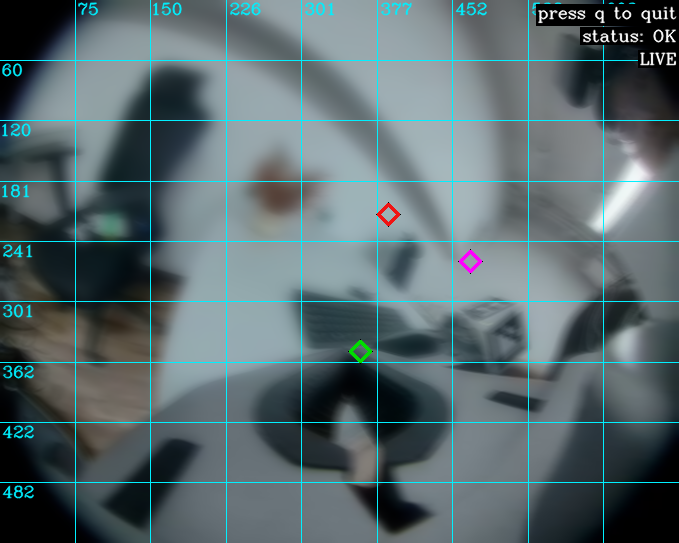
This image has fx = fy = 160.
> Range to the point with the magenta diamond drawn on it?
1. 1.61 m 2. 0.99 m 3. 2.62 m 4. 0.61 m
3
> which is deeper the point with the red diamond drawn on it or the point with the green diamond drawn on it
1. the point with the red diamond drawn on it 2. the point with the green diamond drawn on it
1
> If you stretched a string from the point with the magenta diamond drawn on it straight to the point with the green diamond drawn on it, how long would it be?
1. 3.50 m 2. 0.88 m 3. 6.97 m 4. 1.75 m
1
